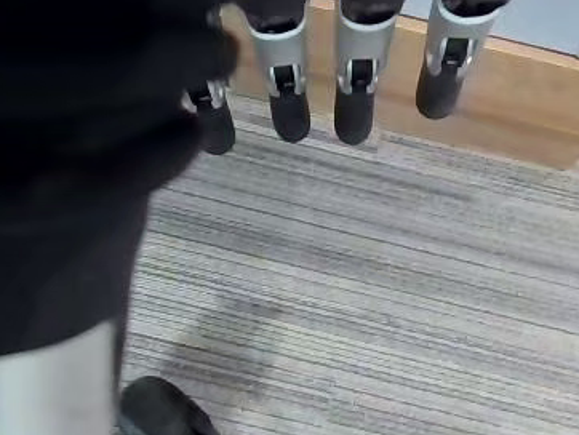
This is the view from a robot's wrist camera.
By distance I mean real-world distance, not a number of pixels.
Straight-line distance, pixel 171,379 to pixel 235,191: 242 mm.
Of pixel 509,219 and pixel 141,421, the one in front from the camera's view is pixel 141,421.
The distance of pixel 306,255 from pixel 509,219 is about 276 mm.
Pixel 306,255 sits 620 mm from the camera.
